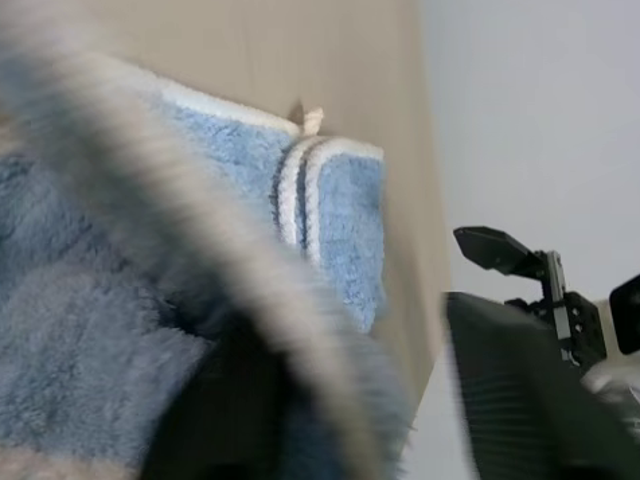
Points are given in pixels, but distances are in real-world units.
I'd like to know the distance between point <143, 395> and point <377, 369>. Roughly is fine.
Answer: 0.04 m.
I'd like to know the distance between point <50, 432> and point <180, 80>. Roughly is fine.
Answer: 0.14 m.
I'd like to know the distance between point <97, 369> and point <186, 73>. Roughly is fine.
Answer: 0.14 m.
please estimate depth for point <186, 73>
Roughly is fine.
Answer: 0.20 m.
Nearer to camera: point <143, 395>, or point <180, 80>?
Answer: Point <143, 395>.
